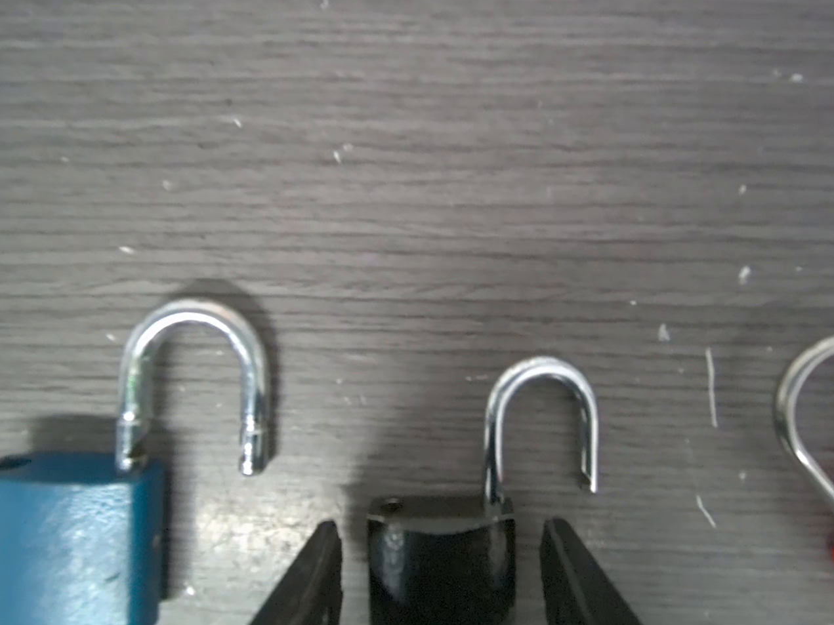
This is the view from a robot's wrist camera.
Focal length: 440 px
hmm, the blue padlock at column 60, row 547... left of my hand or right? left
